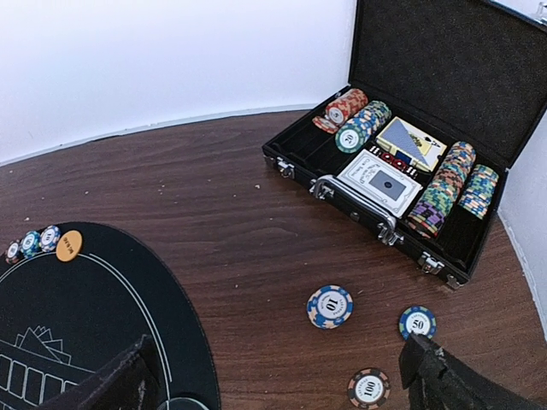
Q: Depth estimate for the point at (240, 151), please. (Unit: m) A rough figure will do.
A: 0.42 m
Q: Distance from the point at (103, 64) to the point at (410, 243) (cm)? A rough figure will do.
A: 53 cm
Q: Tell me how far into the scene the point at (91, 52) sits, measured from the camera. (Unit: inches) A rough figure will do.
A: 15 in
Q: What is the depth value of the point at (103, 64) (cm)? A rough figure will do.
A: 39 cm
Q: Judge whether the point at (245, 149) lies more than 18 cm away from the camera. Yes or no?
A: Yes
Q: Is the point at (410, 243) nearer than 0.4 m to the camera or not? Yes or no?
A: Yes
